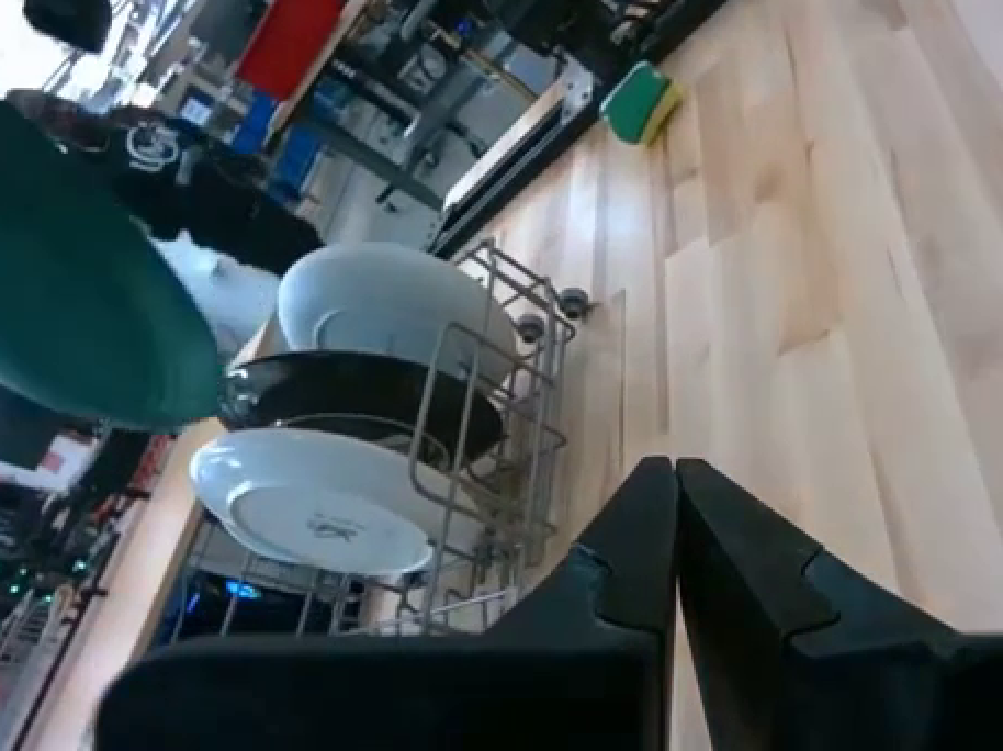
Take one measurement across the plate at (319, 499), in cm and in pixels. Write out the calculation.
Physical size ≈ 17.4 cm
Edges: (189, 469), (439, 526)
Size in pixels = √((439 - 189)² + (526 - 469)²) = 256 px
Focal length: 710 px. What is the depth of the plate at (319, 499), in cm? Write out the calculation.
Depth = focal length × physical size / size in pixels = 710 × 17.4 / 256 = 48.3 cm
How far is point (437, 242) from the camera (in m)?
0.97
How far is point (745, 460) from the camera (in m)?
0.40
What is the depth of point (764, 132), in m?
0.53
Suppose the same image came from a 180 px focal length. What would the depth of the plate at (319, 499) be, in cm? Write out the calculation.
Depth = focal length × physical size / size in pixels = 180 × 17.4 / 256 = 12.2 cm
